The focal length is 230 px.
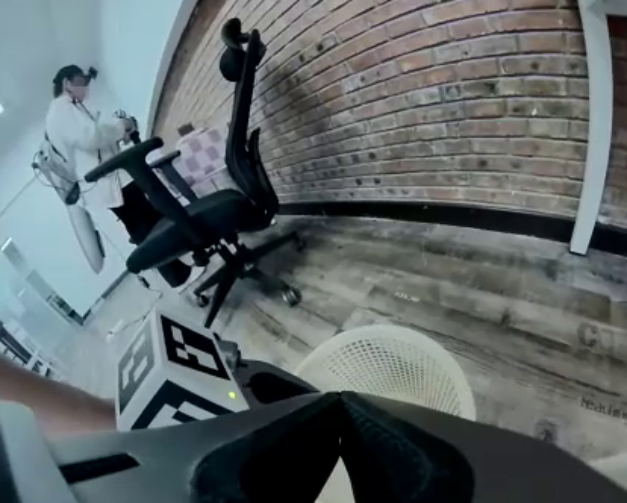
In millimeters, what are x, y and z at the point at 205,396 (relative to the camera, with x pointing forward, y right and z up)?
(111, -65, -81)

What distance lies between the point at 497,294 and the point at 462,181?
415 mm

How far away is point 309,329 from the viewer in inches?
29.08

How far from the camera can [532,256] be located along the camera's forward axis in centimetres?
53.6

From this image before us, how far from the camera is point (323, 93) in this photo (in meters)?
0.86

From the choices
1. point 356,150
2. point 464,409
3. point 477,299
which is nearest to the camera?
point 464,409

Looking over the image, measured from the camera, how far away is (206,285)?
3.735 feet

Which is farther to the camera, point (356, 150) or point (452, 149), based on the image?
point (356, 150)

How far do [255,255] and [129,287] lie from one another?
2.51 m

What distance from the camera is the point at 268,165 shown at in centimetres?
148.8

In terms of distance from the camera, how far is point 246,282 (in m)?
1.20

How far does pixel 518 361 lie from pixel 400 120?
2.684ft

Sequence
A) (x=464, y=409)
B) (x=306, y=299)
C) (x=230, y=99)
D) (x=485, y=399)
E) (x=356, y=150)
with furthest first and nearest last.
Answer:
(x=230, y=99)
(x=356, y=150)
(x=306, y=299)
(x=485, y=399)
(x=464, y=409)

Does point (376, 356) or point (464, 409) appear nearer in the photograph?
point (464, 409)

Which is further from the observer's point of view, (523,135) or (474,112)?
(474,112)

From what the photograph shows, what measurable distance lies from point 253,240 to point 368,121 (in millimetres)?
1104

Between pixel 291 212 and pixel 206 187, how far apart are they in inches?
23.23

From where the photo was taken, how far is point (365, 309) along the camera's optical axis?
2.284ft

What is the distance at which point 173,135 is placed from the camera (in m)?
2.32

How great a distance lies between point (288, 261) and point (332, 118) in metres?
0.69

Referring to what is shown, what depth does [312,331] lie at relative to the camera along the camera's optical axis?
0.73 metres

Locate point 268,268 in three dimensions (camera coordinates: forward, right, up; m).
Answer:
(1.192, -0.235, -0.089)

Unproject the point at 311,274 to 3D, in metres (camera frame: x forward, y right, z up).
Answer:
(0.981, -0.011, -0.100)
